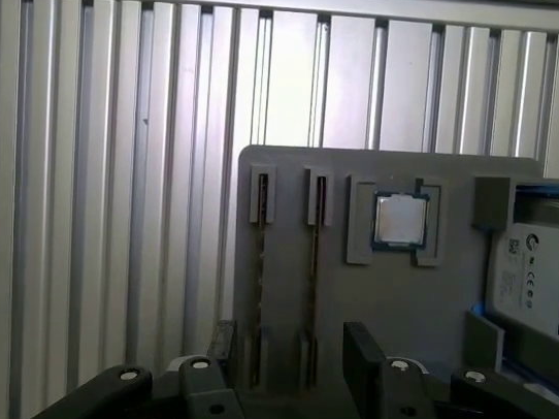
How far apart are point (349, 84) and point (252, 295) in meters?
0.156

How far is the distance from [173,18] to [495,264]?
266 millimetres

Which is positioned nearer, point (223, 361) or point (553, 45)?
point (223, 361)

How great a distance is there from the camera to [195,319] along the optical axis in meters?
0.279

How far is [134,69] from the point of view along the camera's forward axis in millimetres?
265

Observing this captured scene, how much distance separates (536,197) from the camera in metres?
0.237

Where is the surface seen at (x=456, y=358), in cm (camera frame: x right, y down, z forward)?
(12.2, 10.3, 28.6)

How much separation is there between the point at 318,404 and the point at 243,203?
14.7 centimetres

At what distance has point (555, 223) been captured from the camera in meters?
0.222

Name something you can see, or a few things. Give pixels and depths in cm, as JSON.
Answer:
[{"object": "processor chip", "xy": [400, 220], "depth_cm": 26.6}, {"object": "ram", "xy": [316, 264], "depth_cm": 27.2}, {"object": "hard drive", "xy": [550, 286], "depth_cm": 22.4}, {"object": "gray holder", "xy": [286, 186], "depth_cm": 27.0}]

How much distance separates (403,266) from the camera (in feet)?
0.917

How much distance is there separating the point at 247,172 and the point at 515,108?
190mm

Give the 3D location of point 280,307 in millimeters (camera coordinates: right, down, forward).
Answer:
(0, 66, 276)

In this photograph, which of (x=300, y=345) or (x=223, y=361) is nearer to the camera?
(x=223, y=361)

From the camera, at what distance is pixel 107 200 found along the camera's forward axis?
0.884 ft

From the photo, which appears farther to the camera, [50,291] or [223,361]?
[50,291]

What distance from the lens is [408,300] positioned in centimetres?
28.2

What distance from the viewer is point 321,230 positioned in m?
0.273
